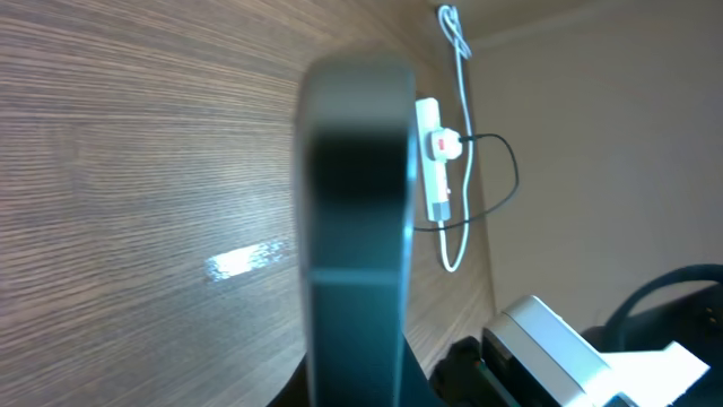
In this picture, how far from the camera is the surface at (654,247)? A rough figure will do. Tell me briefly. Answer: Relative to the camera, the surface at (654,247) sits at a depth of 31 inches.
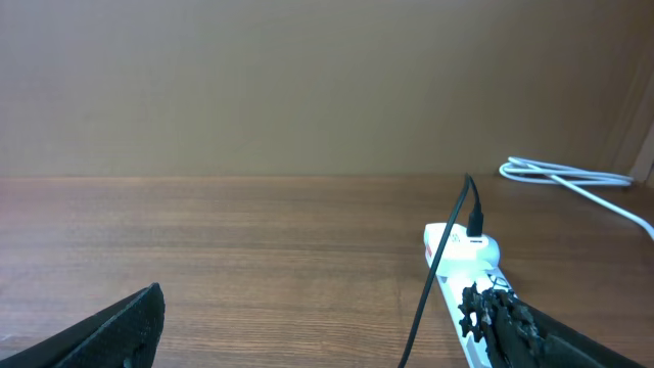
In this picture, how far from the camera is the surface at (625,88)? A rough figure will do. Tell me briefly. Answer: Relative to the camera, the surface at (625,88) sits at a depth of 22 inches.
